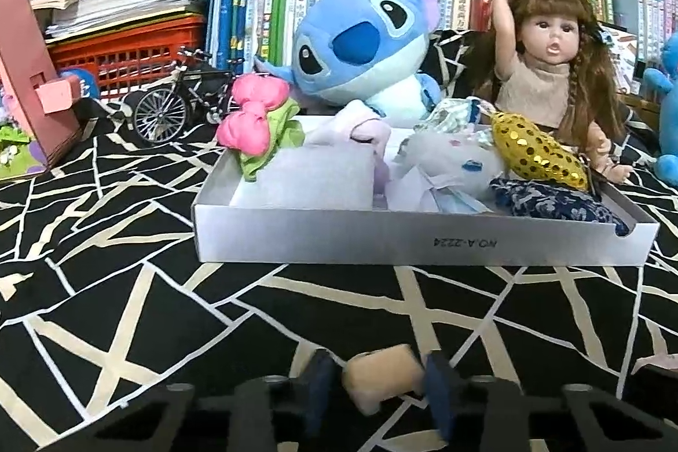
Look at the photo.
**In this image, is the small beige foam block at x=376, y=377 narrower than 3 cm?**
yes

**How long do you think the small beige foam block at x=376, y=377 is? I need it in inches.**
1.1 in

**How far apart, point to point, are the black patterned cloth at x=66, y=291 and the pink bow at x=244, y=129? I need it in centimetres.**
16.8 cm

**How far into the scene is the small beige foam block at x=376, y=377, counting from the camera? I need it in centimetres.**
15.6 cm

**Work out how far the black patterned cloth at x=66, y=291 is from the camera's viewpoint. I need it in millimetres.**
196 mm

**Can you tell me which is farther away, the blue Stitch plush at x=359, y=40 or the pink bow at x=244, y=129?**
the blue Stitch plush

